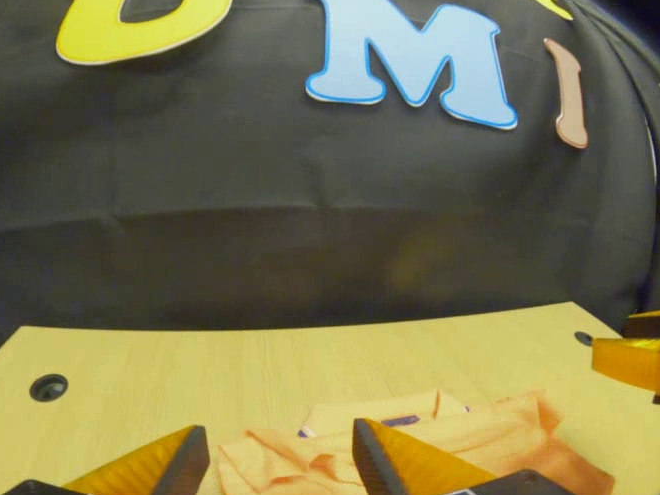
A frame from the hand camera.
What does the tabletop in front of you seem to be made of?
It seems to be made of wood or a wood-look laminate.
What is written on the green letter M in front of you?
The M is light blue, with nothing written on it.
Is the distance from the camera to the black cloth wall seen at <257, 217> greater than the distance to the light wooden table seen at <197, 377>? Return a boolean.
true
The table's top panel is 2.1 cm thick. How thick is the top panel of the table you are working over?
The table's top panel is 2.1 cm thick.
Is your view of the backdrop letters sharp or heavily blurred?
Fairly sharp.
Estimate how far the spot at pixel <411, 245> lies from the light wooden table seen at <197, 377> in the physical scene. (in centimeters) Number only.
38.0
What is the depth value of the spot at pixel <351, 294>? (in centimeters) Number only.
52.8
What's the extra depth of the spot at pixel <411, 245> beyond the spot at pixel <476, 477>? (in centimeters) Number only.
44.8
